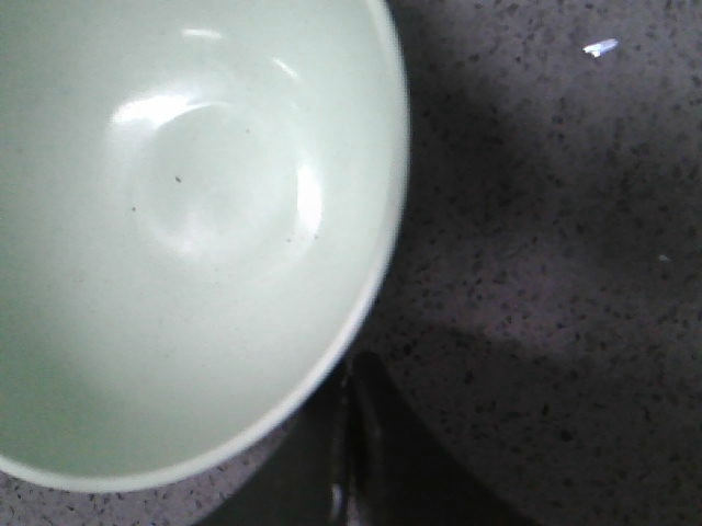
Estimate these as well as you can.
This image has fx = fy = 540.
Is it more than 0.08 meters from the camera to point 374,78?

yep

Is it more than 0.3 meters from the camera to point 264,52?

nope

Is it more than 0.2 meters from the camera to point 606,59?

nope

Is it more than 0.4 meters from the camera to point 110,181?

nope

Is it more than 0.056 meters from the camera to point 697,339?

yep

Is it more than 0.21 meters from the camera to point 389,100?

nope

